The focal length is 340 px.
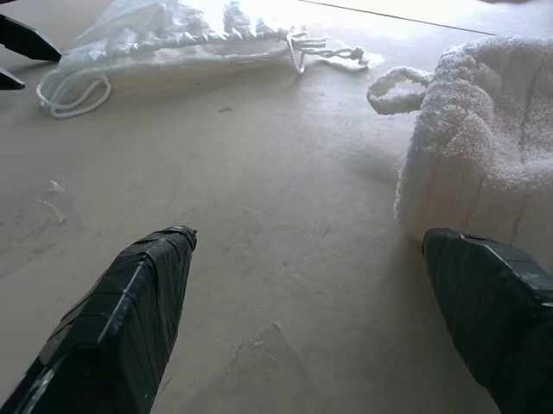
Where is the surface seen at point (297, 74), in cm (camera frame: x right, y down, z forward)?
(1.7, -9.3, 23.7)

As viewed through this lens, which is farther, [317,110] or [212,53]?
[212,53]

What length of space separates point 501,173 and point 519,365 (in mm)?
62

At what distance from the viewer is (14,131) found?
228 millimetres

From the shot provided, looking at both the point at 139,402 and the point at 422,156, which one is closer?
the point at 139,402

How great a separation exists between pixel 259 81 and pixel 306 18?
109mm

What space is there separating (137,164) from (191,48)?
0.11m

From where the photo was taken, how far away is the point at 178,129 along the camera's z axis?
209mm

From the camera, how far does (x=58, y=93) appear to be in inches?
10.06

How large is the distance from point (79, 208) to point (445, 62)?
0.18m

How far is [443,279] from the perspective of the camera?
0.286 ft

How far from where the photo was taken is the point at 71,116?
23.3 cm

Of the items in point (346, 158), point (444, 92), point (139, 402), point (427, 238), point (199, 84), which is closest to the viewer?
point (139, 402)

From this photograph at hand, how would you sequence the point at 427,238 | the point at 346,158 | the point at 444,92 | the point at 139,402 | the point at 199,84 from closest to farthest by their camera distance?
the point at 139,402 → the point at 427,238 → the point at 444,92 → the point at 346,158 → the point at 199,84

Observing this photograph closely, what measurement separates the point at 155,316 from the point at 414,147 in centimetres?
9.9

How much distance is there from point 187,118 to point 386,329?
17.0cm

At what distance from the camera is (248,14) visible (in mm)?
263

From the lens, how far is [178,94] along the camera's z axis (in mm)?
236

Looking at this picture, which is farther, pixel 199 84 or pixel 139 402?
pixel 199 84

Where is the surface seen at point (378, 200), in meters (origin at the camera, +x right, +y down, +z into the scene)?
(0.046, -0.003, 0.148)

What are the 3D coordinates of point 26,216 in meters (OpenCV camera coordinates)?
(-0.125, 0.004, 0.170)

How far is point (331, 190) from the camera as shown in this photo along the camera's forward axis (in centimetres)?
15.7

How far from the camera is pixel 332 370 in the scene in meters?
0.10
